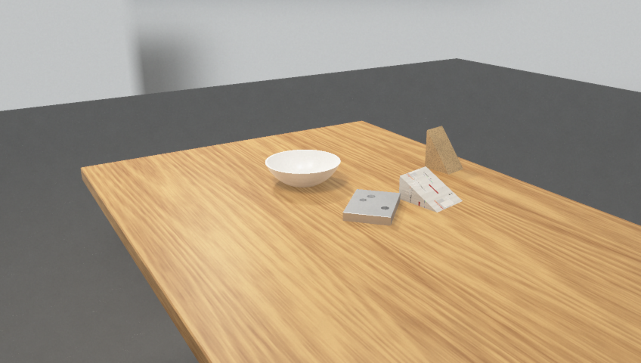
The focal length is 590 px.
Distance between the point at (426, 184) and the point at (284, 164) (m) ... 0.301
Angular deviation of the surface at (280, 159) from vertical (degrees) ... 30
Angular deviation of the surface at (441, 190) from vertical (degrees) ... 63
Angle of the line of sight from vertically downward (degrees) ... 69
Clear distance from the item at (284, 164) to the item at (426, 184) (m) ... 0.128
